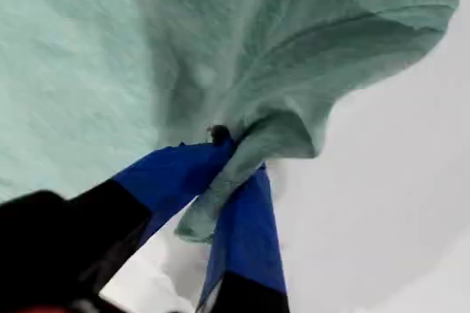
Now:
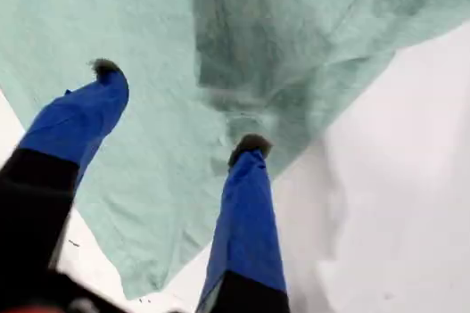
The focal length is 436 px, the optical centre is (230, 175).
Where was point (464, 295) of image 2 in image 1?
[358, 209]
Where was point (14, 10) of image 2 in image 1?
out of view
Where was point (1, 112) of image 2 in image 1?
out of view
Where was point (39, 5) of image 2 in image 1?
out of view
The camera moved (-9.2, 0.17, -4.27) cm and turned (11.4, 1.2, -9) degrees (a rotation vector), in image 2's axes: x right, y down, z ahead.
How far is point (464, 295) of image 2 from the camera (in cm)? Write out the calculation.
Match in image 1: (358, 209)
Lens distortion: small
Without the rotation = (358, 209) rotated by (-11.4, -1.2, 9) degrees = (339, 318)
Disparity in x = 339 − 464 = -125 px
Pixels from centre = 339 − 230 = 109 px
Depth = (focal length × move right − pixels from centre × move ahead) ÷ disparity = (436 × (-9.2) − 109 × (-4.27)) ÷ (-125) = (-4011.2 − (-465.43)) ÷ (-125) = -3545.77 ÷ (-125) = 28.4 cm
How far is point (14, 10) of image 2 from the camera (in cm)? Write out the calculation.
Match in image 1: out of view, so can't triangulate
Depth ≈ 30.0 cm
